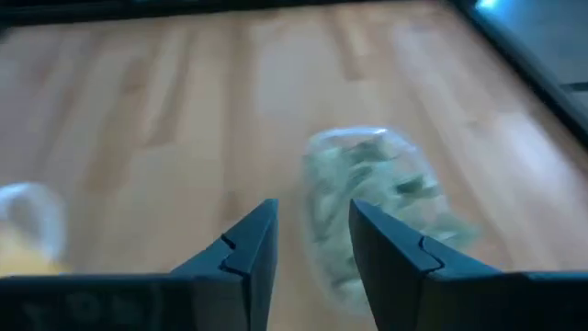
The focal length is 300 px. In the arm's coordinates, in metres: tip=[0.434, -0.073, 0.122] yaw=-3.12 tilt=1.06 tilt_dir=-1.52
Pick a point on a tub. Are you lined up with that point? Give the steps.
Tub: pixel (344, 188)
Going straight down, the gripper lands at: (316, 311)
Error right in the image: about 0.024 m
Error up in the image: about 0.071 m
Image right, in the arm's axes = (cos(yaw), sin(yaw)) = (cos(-3.12), sin(-3.12)) = (-1.000, -0.022)
Image up, in the arm's axes = (-sin(yaw), cos(yaw)) = (0.022, -1.000)
Move = error right * image right + error up * image up = 0.024 * (-1.000, -0.022) + 0.071 * (0.022, -1.000) = (-0.022, -0.072) m
Target = tip + move = (0.434, -0.073) + (-0.022, -0.072) = (0.412, -0.145) m
Length of the move = sqrt((-0.022)^2 + (-0.072)^2) = 0.075 m
Lined up (within 0.02 m)? 0.075 >= 0.02, so no
